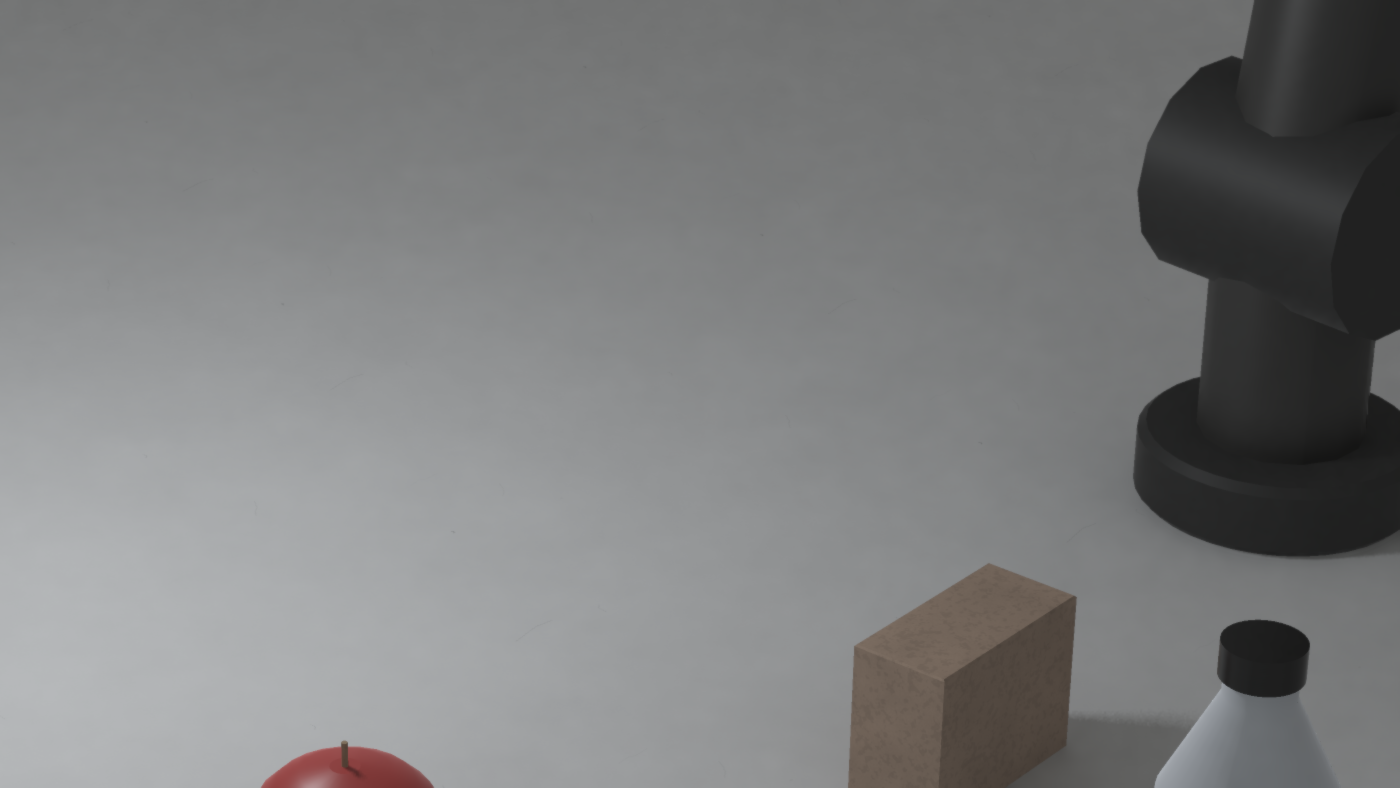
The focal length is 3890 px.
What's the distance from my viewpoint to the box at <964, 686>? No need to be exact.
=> Judging by eye, the box at <964, 686> is 1.5 m from the camera.
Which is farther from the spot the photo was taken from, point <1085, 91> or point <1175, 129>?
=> Between point <1085, 91> and point <1175, 129>, the greater distance from the camera belongs to point <1085, 91>.
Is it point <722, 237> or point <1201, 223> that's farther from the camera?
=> Of point <722, 237> and point <1201, 223>, the more distant from the viewpoint is point <722, 237>.
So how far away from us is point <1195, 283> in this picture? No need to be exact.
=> Looking through the camera, point <1195, 283> is about 2.1 m away.
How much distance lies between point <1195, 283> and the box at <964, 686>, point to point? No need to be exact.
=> A string stretched from point <1195, 283> to the box at <964, 686> would measure 0.6 m.
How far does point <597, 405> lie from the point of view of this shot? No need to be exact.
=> The camera is separated from point <597, 405> by 1.9 m.
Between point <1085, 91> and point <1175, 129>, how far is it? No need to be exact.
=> Straight-line distance, point <1175, 129> to point <1085, 91>: 0.5 m.
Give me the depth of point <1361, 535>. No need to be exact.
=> From the viewpoint of this photo, point <1361, 535> is 1.8 m away.
